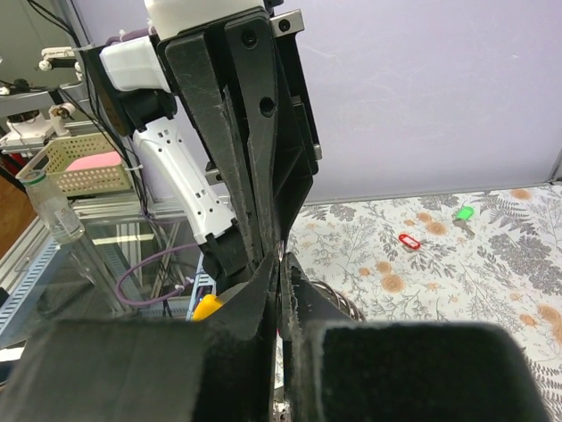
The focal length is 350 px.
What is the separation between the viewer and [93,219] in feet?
2.85

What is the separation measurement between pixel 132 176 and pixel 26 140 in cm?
66.0

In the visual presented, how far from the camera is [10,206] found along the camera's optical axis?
2.06m

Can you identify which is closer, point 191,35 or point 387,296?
point 191,35

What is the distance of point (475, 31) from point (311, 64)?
0.31 m

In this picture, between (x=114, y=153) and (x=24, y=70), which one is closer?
(x=114, y=153)

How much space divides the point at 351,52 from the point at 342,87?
0.232 ft

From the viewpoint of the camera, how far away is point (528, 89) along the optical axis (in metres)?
0.72

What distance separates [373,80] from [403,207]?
0.920ft

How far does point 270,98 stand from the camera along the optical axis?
17.4cm

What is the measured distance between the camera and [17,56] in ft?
5.99

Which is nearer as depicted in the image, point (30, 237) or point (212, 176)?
point (212, 176)

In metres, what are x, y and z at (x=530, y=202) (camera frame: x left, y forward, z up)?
(-0.547, 0.754, 0.020)

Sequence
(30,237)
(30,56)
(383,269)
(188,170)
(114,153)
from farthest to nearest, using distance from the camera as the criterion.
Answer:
(30,56), (114,153), (30,237), (383,269), (188,170)

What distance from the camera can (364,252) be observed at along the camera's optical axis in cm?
68.6

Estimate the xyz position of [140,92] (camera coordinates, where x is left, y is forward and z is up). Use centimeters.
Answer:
(19.7, 49.1, 16.7)

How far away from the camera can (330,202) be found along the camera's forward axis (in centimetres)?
82.1

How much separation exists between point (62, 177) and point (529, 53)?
1.12 m

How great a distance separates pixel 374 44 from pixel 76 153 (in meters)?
0.95

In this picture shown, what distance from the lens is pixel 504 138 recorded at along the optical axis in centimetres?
79.2

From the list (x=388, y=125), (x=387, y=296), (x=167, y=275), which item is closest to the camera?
(x=387, y=296)

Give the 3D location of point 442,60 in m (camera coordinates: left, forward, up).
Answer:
(-0.319, 0.687, 0.298)

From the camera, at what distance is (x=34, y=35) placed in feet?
5.84
